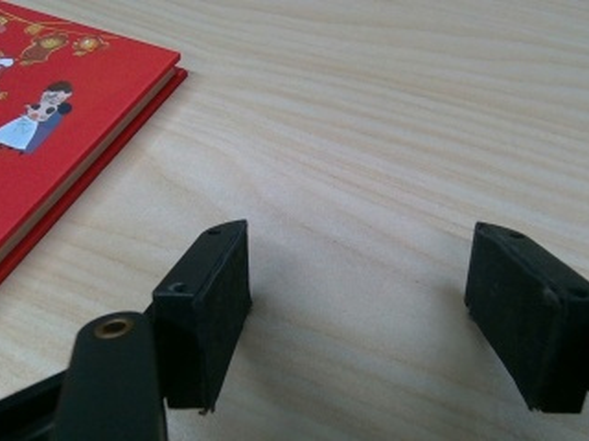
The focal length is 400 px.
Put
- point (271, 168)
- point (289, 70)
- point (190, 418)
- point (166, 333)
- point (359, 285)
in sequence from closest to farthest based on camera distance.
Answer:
point (166, 333), point (190, 418), point (359, 285), point (271, 168), point (289, 70)

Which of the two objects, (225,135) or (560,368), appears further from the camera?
(225,135)

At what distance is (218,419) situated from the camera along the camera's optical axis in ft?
0.309

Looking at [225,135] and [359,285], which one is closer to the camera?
[359,285]

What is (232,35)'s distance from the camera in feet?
0.557

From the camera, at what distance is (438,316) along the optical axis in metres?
0.103

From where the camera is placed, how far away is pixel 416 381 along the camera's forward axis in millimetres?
96

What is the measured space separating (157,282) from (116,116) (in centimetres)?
5.7

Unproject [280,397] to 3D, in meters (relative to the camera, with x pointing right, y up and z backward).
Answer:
(-0.003, -0.042, -0.096)

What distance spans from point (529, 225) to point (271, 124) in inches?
3.55

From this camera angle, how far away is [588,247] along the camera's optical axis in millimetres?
111

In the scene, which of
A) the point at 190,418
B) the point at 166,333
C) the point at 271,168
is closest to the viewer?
the point at 166,333

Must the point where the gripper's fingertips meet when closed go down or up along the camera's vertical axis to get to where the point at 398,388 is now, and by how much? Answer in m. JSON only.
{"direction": "down", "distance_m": 0.034}

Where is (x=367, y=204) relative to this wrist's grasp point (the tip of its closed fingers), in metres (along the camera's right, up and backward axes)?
(0.007, 0.011, -0.011)

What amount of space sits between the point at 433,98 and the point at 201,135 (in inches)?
3.35

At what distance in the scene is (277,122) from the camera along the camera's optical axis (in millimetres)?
143

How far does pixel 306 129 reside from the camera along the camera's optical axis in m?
0.140

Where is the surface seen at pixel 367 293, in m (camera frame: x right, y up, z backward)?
(0.020, -0.020, -0.108)

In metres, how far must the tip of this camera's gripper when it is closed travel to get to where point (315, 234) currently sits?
0.012

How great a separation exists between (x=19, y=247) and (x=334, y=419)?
0.099 meters

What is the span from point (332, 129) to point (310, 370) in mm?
81

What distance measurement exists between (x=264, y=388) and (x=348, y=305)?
0.030 metres

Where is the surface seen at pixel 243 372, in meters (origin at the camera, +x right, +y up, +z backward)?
(-0.012, -0.037, -0.099)

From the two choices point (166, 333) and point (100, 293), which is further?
point (100, 293)

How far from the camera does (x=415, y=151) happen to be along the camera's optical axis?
0.435 feet

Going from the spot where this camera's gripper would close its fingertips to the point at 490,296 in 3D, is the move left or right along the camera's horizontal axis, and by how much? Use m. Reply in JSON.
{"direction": "right", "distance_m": 0.025}

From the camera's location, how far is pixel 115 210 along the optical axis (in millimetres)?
127
